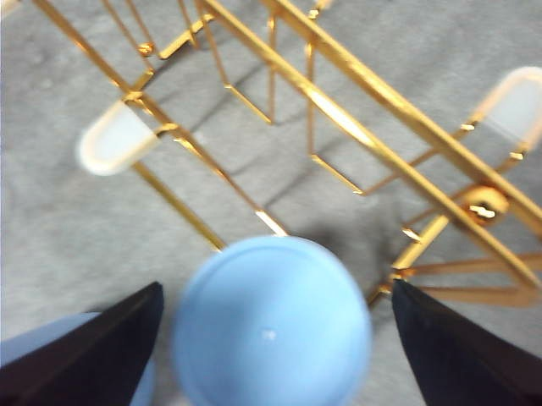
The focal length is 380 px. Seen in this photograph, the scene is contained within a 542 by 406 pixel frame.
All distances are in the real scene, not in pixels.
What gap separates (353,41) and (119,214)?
0.210m

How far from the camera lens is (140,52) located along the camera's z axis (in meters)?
0.282

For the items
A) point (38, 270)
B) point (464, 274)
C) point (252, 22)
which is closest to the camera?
point (464, 274)

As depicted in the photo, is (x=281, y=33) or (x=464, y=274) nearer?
(x=464, y=274)

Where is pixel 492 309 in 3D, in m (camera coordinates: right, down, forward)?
(0.135, 0.068, 0.241)

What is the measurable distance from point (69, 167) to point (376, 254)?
0.228 m

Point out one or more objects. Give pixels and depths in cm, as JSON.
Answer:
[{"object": "cupholder", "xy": [355, 127], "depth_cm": 9.4}, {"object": "cup", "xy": [272, 330], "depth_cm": 12.7}]

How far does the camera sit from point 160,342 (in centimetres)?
25.2

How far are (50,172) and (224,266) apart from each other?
0.215 metres

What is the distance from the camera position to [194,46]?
29.0 cm

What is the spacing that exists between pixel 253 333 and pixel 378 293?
14.2cm

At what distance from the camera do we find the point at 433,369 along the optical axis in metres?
0.097

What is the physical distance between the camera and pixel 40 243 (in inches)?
10.70

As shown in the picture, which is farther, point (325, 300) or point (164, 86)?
point (164, 86)

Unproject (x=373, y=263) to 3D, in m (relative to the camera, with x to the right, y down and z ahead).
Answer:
(0.063, 0.041, 0.252)

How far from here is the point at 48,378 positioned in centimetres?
7.2

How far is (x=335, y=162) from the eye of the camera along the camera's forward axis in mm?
267

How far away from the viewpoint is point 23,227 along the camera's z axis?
0.275 metres
